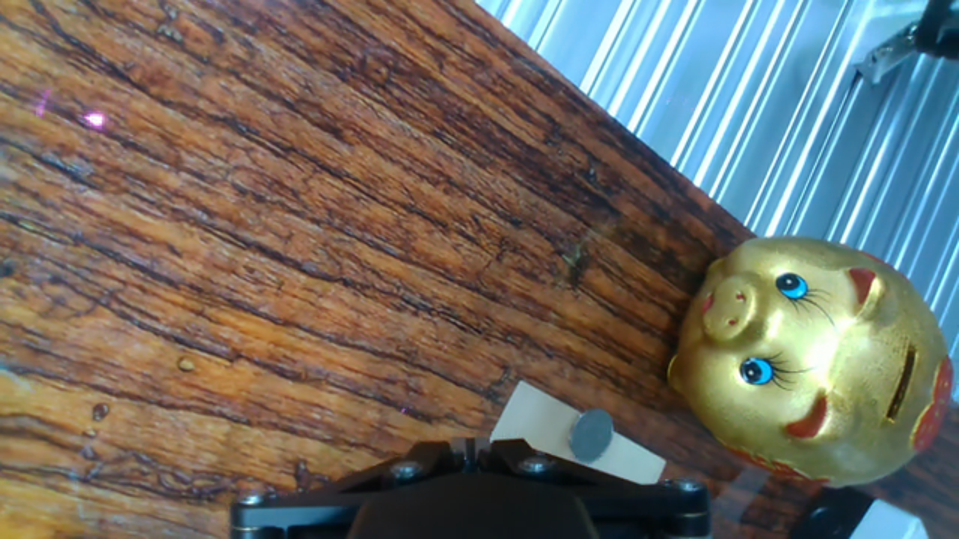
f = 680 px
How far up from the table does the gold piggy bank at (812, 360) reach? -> It's 0.122 metres tall.
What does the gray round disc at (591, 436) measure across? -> It measures about 0.023 metres.
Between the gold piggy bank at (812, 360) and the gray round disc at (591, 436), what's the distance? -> ~0.113 metres
